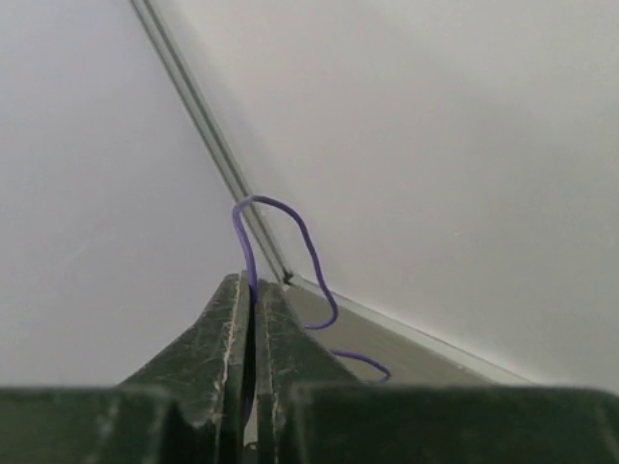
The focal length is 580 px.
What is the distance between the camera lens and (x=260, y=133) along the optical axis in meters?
0.930

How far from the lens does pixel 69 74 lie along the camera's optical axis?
86.4 cm

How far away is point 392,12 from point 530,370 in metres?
0.509

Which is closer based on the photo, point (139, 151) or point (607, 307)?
point (607, 307)

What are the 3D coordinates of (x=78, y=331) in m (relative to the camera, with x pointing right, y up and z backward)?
(-0.398, -0.171, -0.974)

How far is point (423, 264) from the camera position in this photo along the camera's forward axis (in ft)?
2.729

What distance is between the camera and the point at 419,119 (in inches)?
25.52

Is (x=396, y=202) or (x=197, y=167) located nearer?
(x=396, y=202)

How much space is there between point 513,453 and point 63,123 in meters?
0.947

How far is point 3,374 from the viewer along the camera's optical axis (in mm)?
893

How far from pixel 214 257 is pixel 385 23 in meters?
0.638

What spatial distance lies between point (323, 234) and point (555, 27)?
577mm

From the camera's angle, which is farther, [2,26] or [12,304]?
[12,304]

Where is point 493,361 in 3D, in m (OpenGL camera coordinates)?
(0.260, -0.184, -0.855)

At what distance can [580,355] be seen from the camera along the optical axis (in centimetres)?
70.4

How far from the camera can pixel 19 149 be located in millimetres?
844

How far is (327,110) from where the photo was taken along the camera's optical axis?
0.759 meters

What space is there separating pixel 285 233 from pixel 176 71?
35.8 centimetres

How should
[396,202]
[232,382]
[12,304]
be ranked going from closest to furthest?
[232,382], [396,202], [12,304]

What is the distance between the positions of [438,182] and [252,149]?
15.39 inches

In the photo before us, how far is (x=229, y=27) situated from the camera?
79.9 cm

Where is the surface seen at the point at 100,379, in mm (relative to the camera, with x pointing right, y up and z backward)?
(-377, -266, -1022)

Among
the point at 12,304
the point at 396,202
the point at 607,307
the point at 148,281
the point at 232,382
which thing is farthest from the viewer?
the point at 148,281
